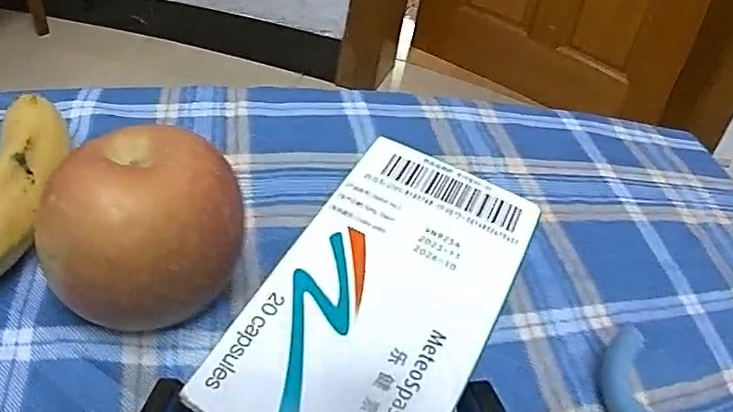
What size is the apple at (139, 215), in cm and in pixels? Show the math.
Real size ≈ 6.7 cm
Endpoints: (139, 125), (139, 331)
Size in pixels = 331 - 125 = 206 px
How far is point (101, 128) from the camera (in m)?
0.269
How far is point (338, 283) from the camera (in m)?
0.122
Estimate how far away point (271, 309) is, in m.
0.118
